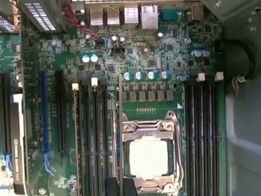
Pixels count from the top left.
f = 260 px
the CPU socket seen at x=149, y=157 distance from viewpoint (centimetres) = 29.5
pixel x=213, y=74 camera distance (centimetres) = 30.6
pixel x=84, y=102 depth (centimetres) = 28.6
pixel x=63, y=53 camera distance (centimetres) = 28.9
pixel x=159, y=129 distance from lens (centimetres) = 30.1
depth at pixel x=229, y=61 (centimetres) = 30.1
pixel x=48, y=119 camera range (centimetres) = 28.7
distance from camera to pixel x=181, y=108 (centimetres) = 30.6
